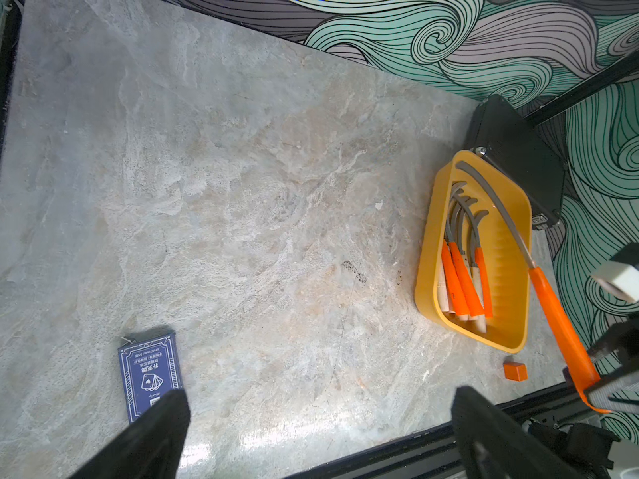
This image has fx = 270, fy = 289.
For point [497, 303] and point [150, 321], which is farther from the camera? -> Farther: point [497, 303]
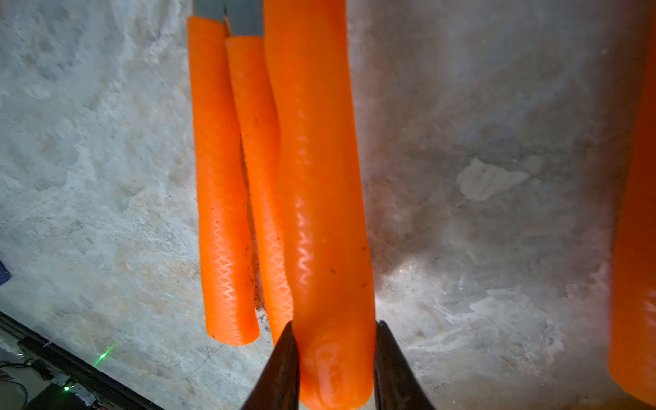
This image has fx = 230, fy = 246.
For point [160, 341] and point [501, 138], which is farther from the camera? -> Farther: point [160, 341]
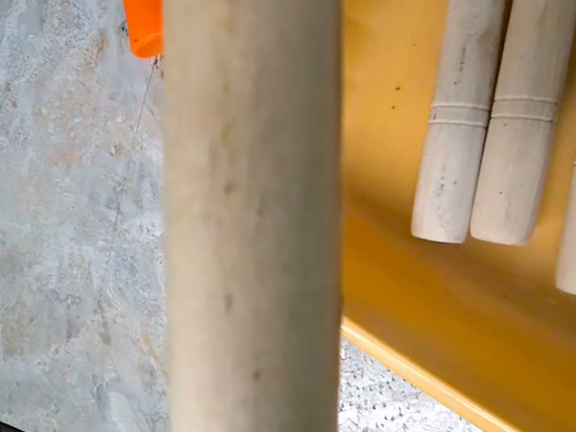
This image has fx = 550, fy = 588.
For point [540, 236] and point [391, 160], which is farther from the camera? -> Farther: point [391, 160]
